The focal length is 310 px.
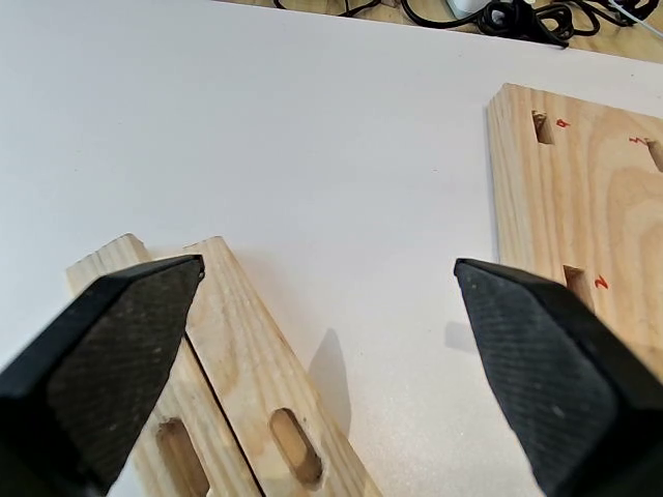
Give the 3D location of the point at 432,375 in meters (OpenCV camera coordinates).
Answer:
(0.053, 0.061, 0.161)

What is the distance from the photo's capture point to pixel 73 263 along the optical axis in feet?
0.582

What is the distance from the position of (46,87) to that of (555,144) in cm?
39.2

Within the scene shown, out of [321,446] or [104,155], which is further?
[104,155]

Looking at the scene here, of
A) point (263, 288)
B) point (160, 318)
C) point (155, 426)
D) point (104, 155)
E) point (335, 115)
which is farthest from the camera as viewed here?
point (335, 115)

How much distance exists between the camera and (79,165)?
0.212 meters

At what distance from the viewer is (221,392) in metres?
0.132

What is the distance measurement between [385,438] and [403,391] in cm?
2.3

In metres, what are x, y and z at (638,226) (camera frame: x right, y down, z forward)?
(0.190, -0.019, 0.192)

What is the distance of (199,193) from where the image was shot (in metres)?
0.208

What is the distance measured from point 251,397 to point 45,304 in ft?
0.412

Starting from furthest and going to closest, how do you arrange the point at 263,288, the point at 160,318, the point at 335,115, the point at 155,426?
1. the point at 335,115
2. the point at 263,288
3. the point at 155,426
4. the point at 160,318

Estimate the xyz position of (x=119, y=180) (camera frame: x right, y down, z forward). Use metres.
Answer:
(-0.138, -0.050, 0.208)

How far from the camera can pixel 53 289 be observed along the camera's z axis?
0.556 ft

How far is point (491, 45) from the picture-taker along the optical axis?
1.093 ft

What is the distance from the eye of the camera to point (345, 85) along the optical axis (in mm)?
279

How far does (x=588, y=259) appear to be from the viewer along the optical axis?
176 mm

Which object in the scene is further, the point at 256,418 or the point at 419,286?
the point at 419,286

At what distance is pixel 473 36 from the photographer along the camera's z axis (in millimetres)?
339

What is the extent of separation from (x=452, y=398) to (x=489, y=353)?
9.4 cm

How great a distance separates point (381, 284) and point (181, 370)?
11.0 centimetres

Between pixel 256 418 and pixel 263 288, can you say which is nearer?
pixel 256 418

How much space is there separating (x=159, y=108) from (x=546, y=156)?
0.939ft
